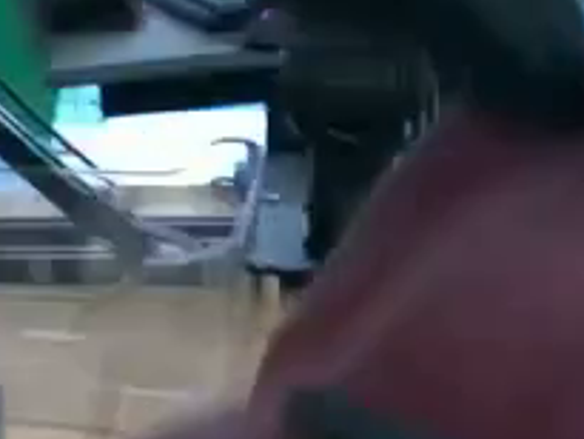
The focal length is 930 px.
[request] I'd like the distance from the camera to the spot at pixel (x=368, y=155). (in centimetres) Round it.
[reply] About 59 cm.
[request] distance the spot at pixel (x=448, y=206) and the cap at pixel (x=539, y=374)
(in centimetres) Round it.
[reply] About 4 cm.
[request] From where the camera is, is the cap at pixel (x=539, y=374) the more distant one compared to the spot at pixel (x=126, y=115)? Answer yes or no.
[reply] No.
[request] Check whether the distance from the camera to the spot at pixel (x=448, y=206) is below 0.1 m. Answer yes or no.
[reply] No.
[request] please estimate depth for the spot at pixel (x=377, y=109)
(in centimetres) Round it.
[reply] About 57 cm.
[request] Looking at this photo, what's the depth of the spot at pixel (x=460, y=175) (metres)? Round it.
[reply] About 0.19 m.
